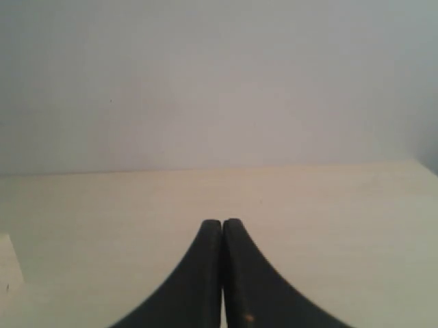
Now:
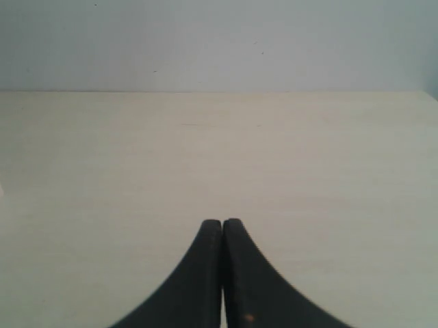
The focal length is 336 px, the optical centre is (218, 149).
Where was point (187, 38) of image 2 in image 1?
[191, 121]
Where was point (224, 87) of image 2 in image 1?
[227, 161]
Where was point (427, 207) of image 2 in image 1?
[423, 283]
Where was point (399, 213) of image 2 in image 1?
[397, 290]
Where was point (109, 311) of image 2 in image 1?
out of view
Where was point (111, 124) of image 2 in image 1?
[122, 203]
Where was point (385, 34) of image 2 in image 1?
[371, 111]
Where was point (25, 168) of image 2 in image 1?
[44, 254]
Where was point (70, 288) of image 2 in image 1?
out of view
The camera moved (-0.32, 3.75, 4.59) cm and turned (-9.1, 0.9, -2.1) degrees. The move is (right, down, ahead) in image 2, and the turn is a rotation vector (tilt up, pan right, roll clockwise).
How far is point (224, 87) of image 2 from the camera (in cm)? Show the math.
In image 1: (227, 161)
Lens distortion: small
With the camera's turn undone = (227, 161) rotated by (9.1, -0.9, 2.1) degrees = (222, 108)
Shift in y = 108 - 87 = 21 px
Pixels from centre = 108 - 149 = -41 px
Depth = (focal length * move down - pixels from centre * move ahead) / shift = (336 * 3.75 - (-41) * 4.59) / 21 = (1260 - (-188.19)) / 21 = 1448.19 / 21 = 69.0 cm
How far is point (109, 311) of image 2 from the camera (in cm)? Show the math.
In image 1: out of view, so can't triangulate
Depth by eye ≈ 28.7 cm
